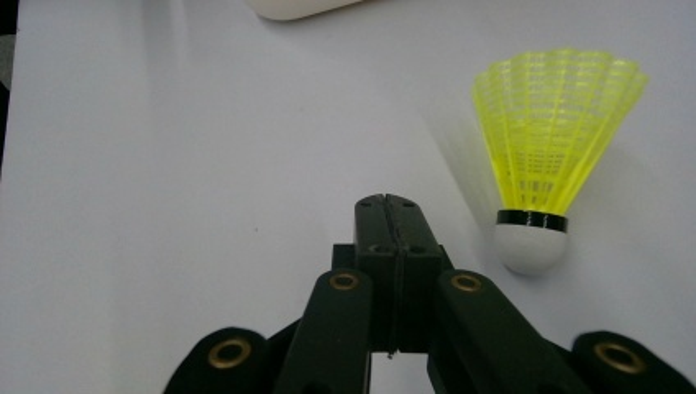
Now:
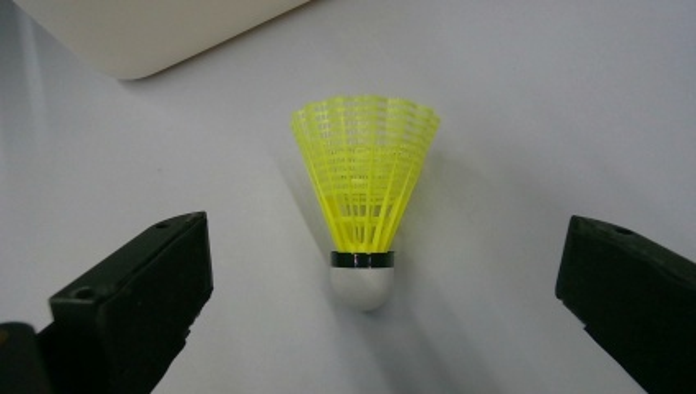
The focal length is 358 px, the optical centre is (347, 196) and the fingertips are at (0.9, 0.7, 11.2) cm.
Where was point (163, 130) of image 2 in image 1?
[305, 73]
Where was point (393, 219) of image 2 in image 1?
[580, 184]
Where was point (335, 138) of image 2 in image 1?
[547, 92]
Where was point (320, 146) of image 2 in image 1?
[525, 99]
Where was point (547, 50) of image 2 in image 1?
out of view
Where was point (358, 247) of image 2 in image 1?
[539, 207]
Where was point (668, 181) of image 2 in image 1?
out of view
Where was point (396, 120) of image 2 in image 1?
[616, 83]
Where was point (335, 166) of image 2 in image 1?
[538, 121]
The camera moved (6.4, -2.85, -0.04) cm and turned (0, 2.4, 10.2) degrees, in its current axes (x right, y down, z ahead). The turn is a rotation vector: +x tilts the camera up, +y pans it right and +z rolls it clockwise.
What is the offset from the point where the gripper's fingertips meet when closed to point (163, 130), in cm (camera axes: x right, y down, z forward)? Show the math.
Same point in image 1: (305, 73)
Lens distortion: small
Without the rotation = (305, 73) rotated by (0, -2.4, -10.2) degrees = (268, 83)
Disparity in x = 268 - 163 = 105 px
Pixels from centre = 268 - 347 = -79 px
Depth = (focal length · move right - pixels from centre · move ahead) / disparity = (358 · 6.4 - (-79) · (-0.04)) / 105 = (2291.2 - 3.16) / 105 = 2288.04 / 105 = 21.8 cm
Right of the camera = (x - centre x) · depth / focal length = (163 - 347) · 21.8 / 358 = -11.2 cm
Down from the camera = (y - centre y) · depth / focal length = (130 - 196) · 21.8 / 358 = -4.0 cm
Offset = (right, down, depth) - fingertips = (-11.2, -4.0, 21.8) - (0.9, 0.7, 11.2) = (-12.1, -4.7, 10.6) cm
Would closing now pinch that exact spot? no
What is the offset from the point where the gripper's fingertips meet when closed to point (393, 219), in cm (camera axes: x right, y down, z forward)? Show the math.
Same point in image 1: (580, 184)
Lens distortion: small
Without the rotation = (580, 184) rotated by (0, -2.4, -10.2) degrees = (554, 146)
Disparity in x = 554 - 393 = 161 px
Pixels from centre = 554 - 347 = 207 px
Depth = (focal length · move right - pixels from centre · move ahead) / disparity = (358 · 6.4 - 207 · (-0.04)) / 161 = (2291.2 - (-8.28)) / 161 = 2299.48 / 161 = 14.3 cm
Right of the camera = (x - centre x) · depth / focal length = (393 - 347) · 14.3 / 358 = 1.8 cm
Down from the camera = (y - centre y) · depth / focal length = (219 - 196) · 14.3 / 358 = 0.9 cm
Offset = (right, down, depth) - fingertips = (1.8, 0.9, 14.3) - (0.9, 0.7, 11.2) = (0.9, 0.2, 3.1) cm
Would closing now pinch that exact spot? no
